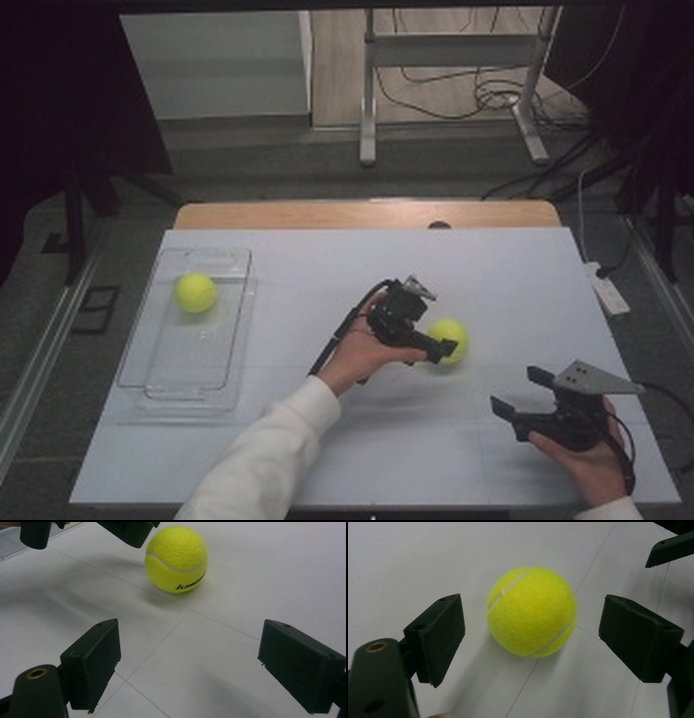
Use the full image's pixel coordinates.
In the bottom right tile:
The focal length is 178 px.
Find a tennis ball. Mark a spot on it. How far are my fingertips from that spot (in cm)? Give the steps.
Where the fingertips would meet: pixel (528, 612), depth ≈ 10.8 cm
Tennis ball: pixel (532, 610), depth ≈ 10.4 cm
Ahead = object depth - fingertip depth = 10.4 - 10.8 = -0.4 cm
Right of the fingertips ≈ 0.2 cm
Down from the fingertips ≈ -0.1 cm
Straight-line distance = sqrt(ahead^2 + right^2 + down^2) = sqrt((-0.4)^2 + 0.2^2 + (-0.1)^2) = 0.5 cm
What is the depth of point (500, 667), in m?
0.146
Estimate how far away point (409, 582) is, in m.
0.159
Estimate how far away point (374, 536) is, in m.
0.171
